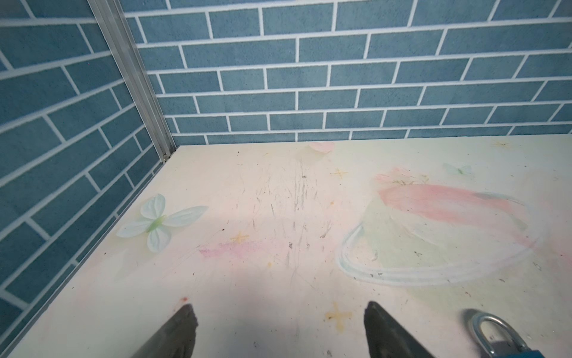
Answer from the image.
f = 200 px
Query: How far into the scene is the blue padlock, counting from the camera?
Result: Approximately 0.175 m
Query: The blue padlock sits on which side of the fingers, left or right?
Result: Right
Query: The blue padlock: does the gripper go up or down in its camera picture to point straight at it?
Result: Down
